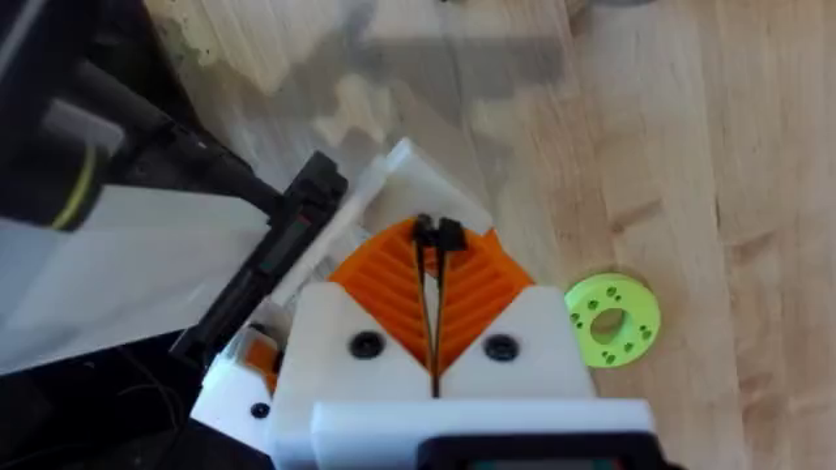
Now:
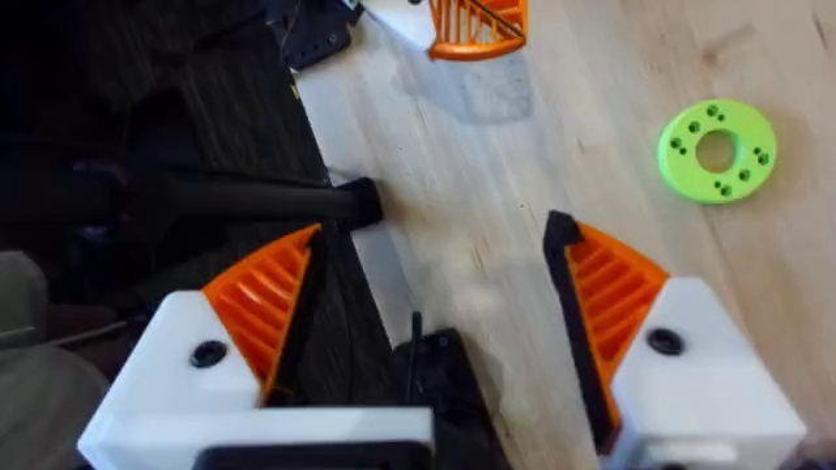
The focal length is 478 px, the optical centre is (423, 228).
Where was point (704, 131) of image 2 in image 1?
[601, 309]
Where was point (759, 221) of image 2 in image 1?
[633, 370]
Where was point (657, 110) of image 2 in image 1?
[562, 275]
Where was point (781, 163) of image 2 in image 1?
[660, 325]
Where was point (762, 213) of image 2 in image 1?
[636, 364]
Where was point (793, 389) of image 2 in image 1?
out of view
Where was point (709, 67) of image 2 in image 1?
[616, 237]
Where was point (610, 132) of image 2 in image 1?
hidden
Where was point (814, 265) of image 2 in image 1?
[668, 402]
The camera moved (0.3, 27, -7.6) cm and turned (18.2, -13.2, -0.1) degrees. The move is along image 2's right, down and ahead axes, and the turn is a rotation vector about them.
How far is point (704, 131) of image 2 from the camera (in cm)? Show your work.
Match in image 1: (601, 309)
Lens distortion: small
With the camera's turn undone = (601, 309) rotated by (-18.2, 13.2, 0.1) degrees = (775, 506)
Disparity in y = 506 − 131 = 375 px
Pixels from centre = 506 − 228 = 278 px
Depth = (focal length × move down − pixels from centre × move ahead) ÷ disparity = (478 × 27 − 278 × (-7.6)) ÷ 375 = (12906 − (-2112.8)) ÷ 375 = 15018.8 ÷ 375 = 40.1 cm
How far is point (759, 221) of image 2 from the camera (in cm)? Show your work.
Match in image 1: (633, 370)
Lens distortion: small
With the camera's turn undone = (633, 370) rotated by (-18.2, 13.2, 0.1) degrees = (841, 604)
Disparity in y = 604 − 221 = 383 px
Pixels from centre = 604 − 228 = 376 px
Depth = (focal length × move down − pixels from centre × move ahead) ÷ disparity = (478 × 27 − 376 × (-7.6)) ÷ 383 = (12906 − (-2857.6)) ÷ 383 = 15763.6 ÷ 383 = 41.2 cm
